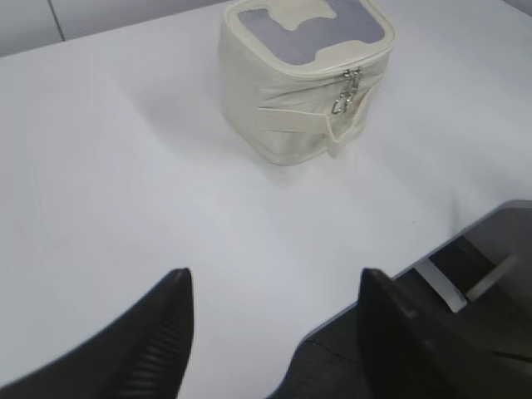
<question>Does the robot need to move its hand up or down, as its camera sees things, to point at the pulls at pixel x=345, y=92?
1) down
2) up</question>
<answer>2</answer>
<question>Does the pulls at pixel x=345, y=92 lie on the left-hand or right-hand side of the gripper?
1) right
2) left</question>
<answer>1</answer>
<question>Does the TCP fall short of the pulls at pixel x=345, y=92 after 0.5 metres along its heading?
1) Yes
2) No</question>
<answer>2</answer>
